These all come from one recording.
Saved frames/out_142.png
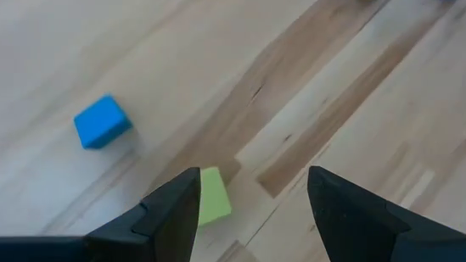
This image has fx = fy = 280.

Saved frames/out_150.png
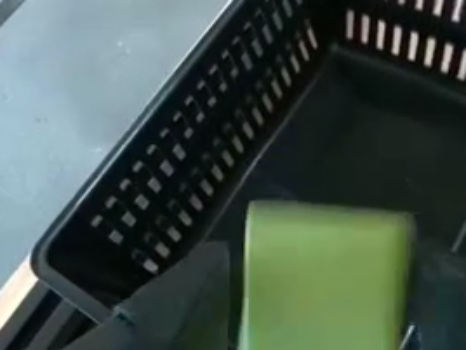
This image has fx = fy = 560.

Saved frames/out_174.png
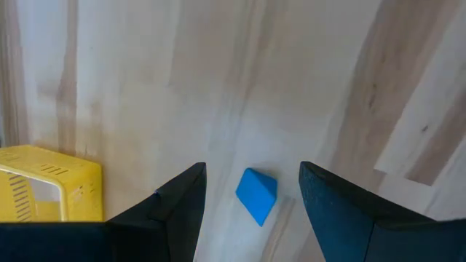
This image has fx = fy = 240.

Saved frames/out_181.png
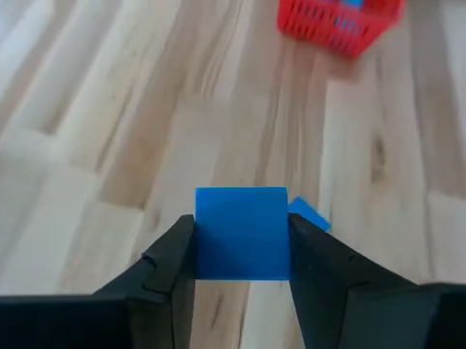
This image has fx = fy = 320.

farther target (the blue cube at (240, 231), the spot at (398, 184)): the spot at (398, 184)
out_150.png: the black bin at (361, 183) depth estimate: 8 inches
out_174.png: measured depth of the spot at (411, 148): 7 inches
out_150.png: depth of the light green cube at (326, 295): 4 inches
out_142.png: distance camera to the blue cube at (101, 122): 7 inches
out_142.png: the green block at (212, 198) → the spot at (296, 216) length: 3 inches
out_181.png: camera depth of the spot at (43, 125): 10 inches
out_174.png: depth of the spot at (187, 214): 3 inches
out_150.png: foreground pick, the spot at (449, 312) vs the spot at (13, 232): the spot at (449, 312)
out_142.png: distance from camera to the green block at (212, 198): 7 inches
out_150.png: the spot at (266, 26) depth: 8 inches
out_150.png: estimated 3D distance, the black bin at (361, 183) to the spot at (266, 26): 3 inches
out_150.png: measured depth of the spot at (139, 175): 7 inches
